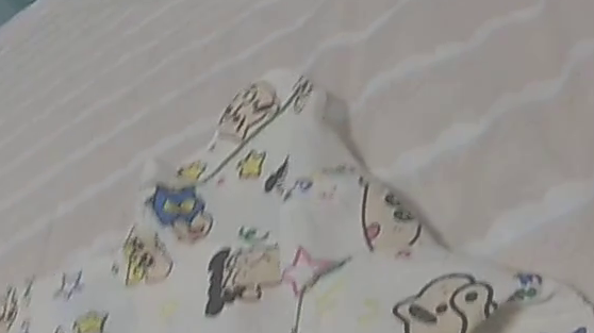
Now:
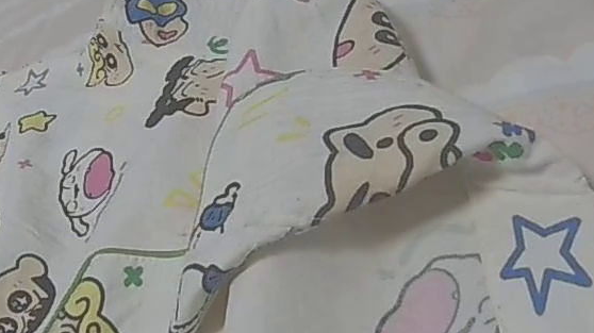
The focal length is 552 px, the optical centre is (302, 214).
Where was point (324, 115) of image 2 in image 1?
[385, 294]
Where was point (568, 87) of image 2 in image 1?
[546, 226]
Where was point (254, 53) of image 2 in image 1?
[304, 248]
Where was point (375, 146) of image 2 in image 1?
[435, 312]
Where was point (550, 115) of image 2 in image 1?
[539, 250]
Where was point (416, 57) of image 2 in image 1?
[426, 225]
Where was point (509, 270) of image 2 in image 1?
out of view
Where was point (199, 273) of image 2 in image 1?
out of view
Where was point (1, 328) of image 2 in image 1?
out of view
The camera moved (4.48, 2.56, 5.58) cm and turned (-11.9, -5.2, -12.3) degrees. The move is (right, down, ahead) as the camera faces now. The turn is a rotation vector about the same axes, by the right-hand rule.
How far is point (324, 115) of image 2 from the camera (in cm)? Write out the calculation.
Same point in image 1: (385, 294)
Lens distortion: small
Without the rotation = (385, 294) rotated by (11.9, 5.2, 12.3) degrees = (429, 201)
Shift in x = 429 - 324 = 105 px
Pixels from centre = 429 - 302 = 127 px
Depth = (focal length · move right - pixels from centre · move ahead) / shift = (552 · 4.48 - 127 · 5.58) / 105 = (2472.96 - 708.66) / 105 = 1764.3 / 105 = 16.8 cm
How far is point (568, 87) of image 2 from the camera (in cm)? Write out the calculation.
Same point in image 1: (546, 226)
Lens distortion: too large to triangulate
Depth by eye ≈ 17.2 cm
